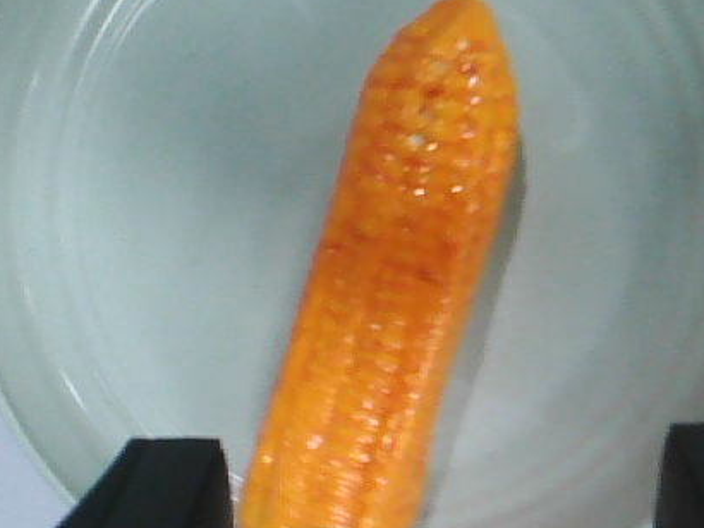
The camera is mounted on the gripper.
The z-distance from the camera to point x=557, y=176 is 19.8 cm.
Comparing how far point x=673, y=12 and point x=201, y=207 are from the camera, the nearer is point x=673, y=12.
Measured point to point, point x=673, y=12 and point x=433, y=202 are 6.9 cm apart.
